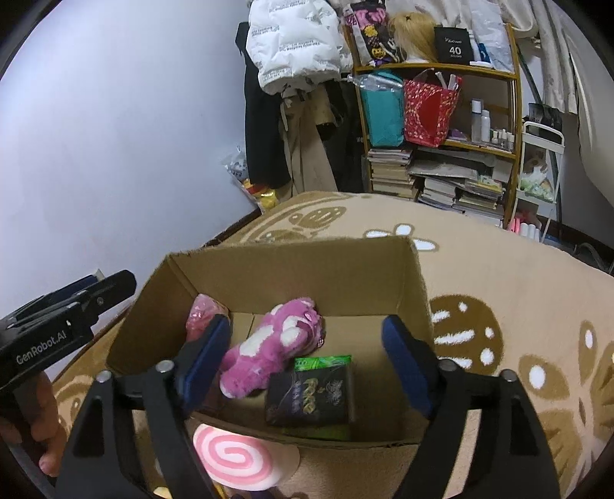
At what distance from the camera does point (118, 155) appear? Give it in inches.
approx. 28 inches

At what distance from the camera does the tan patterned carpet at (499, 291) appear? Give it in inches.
approx. 9 inches

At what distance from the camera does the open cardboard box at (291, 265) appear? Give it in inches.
approx. 8 inches

